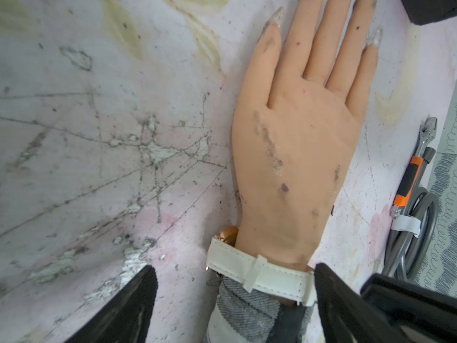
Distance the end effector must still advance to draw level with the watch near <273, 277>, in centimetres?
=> 0.9 cm
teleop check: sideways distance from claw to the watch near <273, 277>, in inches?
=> 0.9 in right
